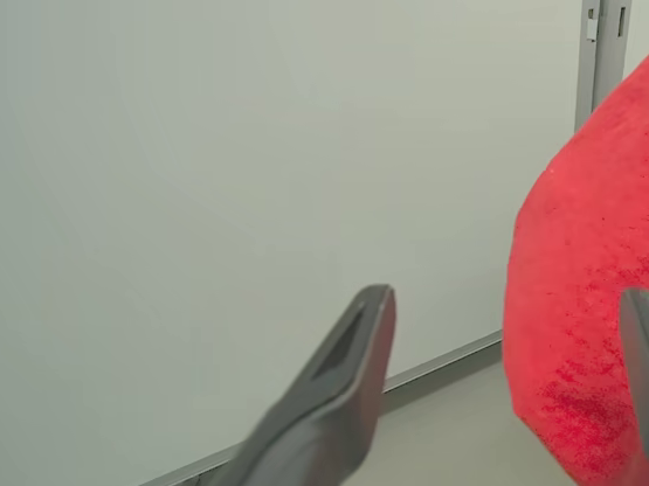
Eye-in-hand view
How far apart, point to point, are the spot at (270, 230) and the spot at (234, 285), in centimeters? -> about 7.1cm
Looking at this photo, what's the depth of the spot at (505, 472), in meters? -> about 0.645m
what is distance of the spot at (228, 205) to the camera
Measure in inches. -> about 24.7in
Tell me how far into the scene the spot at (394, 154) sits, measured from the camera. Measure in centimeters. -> about 66.6cm
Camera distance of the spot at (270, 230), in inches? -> about 25.7in
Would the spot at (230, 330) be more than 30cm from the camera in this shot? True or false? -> true
